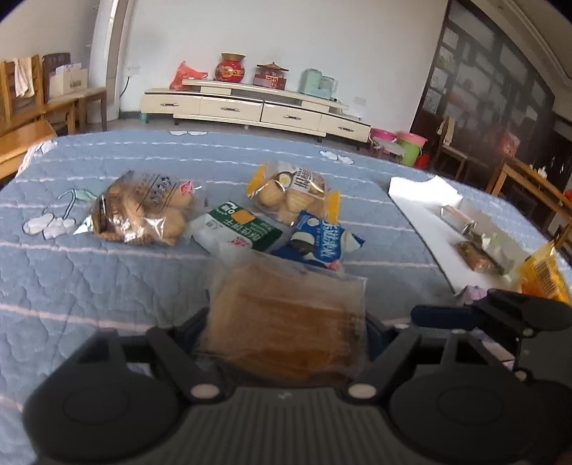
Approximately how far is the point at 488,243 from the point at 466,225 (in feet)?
0.23

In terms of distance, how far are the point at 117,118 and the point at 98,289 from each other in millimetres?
2889

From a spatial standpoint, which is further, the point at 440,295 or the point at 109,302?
the point at 440,295

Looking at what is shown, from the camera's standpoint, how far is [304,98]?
7.378 feet

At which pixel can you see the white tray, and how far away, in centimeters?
(422, 200), 39.8 centimeters

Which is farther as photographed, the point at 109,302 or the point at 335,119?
the point at 335,119

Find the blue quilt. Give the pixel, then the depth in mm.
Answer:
(89,279), 148 mm

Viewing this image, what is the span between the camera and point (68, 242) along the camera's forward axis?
6.58 inches

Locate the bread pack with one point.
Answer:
(286, 315)

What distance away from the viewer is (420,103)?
8.607 ft

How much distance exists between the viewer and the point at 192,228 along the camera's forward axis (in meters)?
0.19

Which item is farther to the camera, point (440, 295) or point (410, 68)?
point (410, 68)

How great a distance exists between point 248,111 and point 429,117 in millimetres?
2268

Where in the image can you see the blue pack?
[321, 239]

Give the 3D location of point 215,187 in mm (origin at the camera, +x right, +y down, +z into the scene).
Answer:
(-78, -70, 283)

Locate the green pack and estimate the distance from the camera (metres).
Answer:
(237, 229), 0.197 metres

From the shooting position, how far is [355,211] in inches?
12.34

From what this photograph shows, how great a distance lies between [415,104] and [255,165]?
3247mm

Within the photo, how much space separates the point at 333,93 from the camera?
8.026ft

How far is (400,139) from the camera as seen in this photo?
2.72 m

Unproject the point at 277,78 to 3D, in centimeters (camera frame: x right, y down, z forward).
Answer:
(-7.7, -162.2, 215.5)

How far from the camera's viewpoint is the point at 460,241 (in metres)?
0.29
